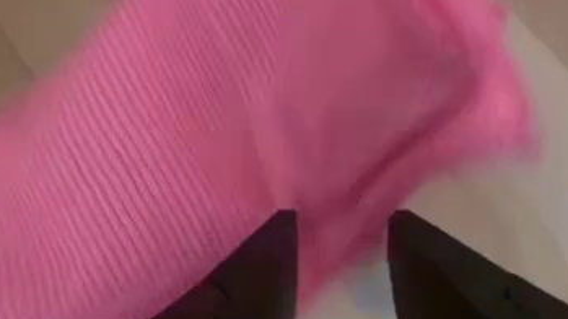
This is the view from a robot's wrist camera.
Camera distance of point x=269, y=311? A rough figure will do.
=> Point x=269, y=311 sits about 0.07 m away.
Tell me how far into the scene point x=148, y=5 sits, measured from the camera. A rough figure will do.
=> About 0.13 m.
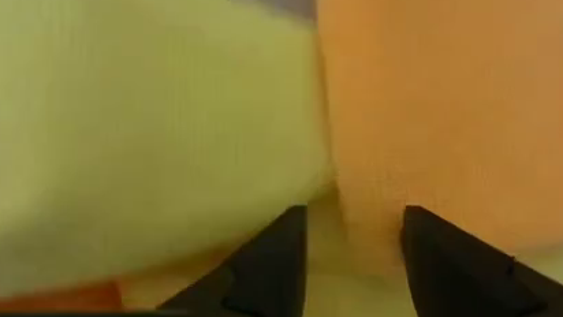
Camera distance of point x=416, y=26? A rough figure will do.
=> Point x=416, y=26 sits about 0.14 m away.
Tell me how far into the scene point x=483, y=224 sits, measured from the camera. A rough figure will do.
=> About 0.12 m.
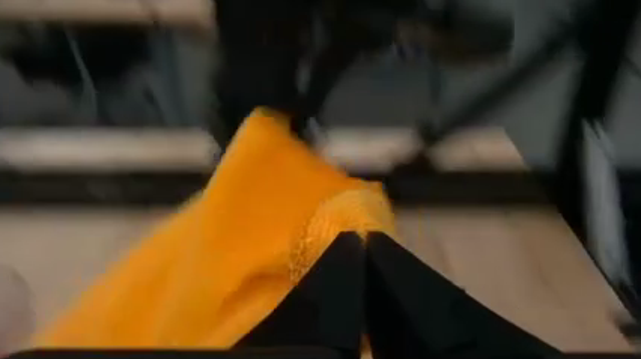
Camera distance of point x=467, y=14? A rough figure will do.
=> Point x=467, y=14 sits about 0.23 m away.
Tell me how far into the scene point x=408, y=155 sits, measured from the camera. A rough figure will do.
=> About 0.64 m.
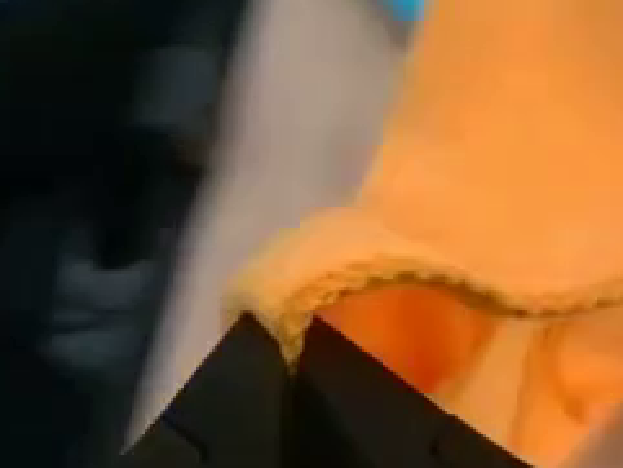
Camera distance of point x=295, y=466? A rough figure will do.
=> Point x=295, y=466 sits about 0.09 m away.
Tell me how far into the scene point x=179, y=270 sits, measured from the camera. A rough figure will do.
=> About 0.40 m.
